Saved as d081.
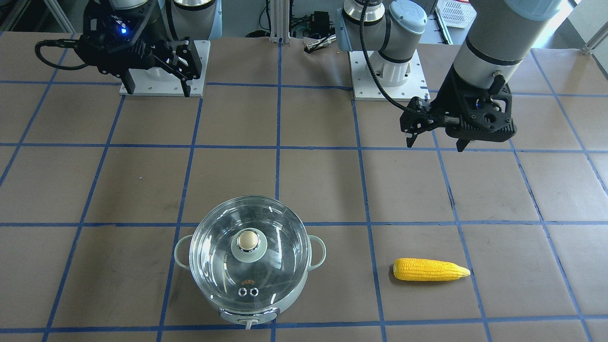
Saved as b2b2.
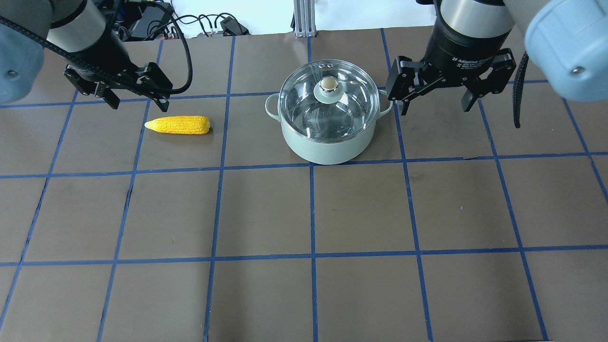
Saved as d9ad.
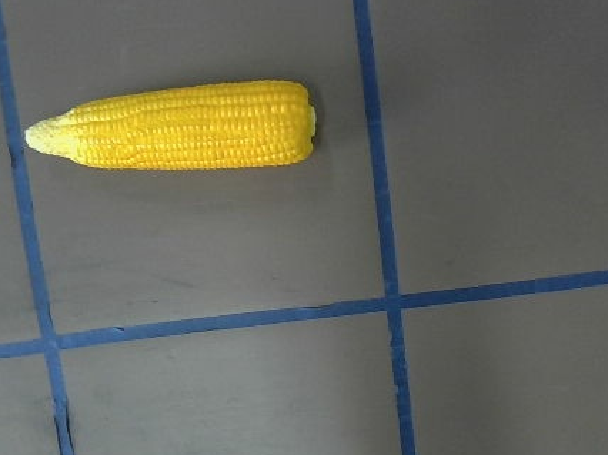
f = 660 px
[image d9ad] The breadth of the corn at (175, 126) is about 4.9 centimeters.
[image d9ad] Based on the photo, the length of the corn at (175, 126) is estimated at 18.5 centimeters.
